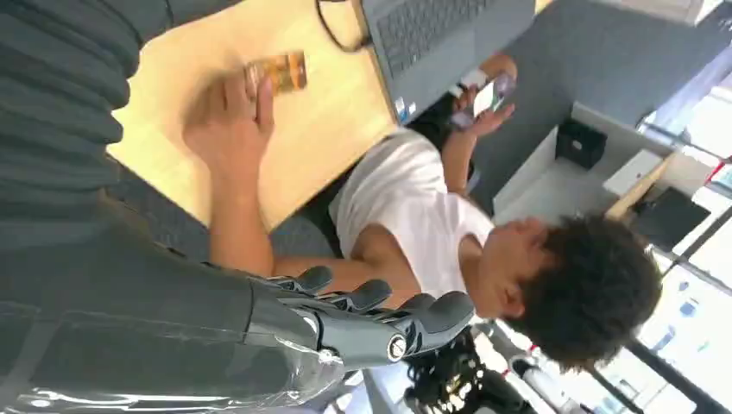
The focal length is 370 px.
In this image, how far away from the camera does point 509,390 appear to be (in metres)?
1.487

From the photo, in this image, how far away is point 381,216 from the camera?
0.717 m

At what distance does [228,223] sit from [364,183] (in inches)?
14.10

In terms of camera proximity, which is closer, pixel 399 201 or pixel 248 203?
pixel 248 203

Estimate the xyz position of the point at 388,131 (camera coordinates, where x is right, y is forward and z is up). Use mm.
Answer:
(40, 683, 143)

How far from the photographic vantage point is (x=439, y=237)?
0.718 m

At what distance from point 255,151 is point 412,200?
1.228 ft

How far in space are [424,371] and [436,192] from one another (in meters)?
1.150

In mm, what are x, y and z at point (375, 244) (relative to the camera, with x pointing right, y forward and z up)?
(15, 669, -62)

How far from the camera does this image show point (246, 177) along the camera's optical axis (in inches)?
18.17

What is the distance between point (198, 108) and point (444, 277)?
0.478 metres

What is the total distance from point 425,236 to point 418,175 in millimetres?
152

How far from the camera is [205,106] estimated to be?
442 millimetres

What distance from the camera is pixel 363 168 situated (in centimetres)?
79.7

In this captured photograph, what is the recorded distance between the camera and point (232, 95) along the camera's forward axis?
42.6cm

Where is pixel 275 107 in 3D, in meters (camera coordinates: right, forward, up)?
(-0.127, 0.519, 0.143)

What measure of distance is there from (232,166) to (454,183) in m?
0.586

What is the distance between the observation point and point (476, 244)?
730 mm

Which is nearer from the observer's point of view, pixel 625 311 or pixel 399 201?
pixel 625 311

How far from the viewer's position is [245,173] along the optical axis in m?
0.460
